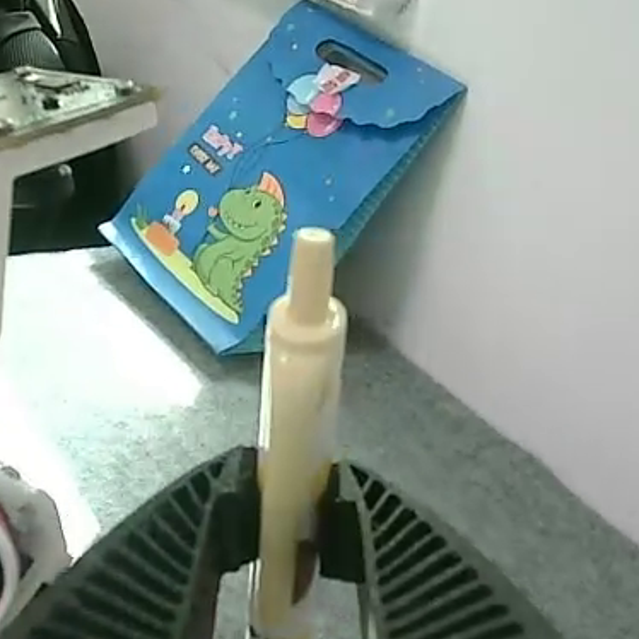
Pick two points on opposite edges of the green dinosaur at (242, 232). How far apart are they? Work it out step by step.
Physical span ≈ 10.2 cm
Endpoints: (211, 291), (269, 183)
Span in pixels = √((269 - 211)² + (291 - 183)²) = 123 px
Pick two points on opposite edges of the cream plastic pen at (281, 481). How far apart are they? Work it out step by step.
Physical span ≈ 1.1 cm
Endpoints: (257, 479), (325, 485)
Span in pixels = √((325 - 257)² + (485 - 479)²) = 68 px
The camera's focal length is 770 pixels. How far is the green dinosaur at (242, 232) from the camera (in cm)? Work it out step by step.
Distance from the camera = focal length × physical span / span in pixels = 770 × 10.2 / 123 = 63.9 cm
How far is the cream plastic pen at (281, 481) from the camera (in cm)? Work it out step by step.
Distance from the camera = focal length × physical span / span in pixels = 770 × 1.1 / 68 = 12.5 cm
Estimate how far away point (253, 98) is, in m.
0.67
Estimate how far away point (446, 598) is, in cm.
9.3
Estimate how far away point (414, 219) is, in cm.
62.5
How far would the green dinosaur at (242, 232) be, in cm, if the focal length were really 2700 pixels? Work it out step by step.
Distance from the camera = focal length × physical span / span in pixels = 2700 × 10.2 / 123 = 223.9 cm
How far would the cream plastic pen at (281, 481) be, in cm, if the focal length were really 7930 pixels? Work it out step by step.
Distance from the camera = focal length × physical span / span in pixels = 7930 × 1.1 / 68 = 128.3 cm
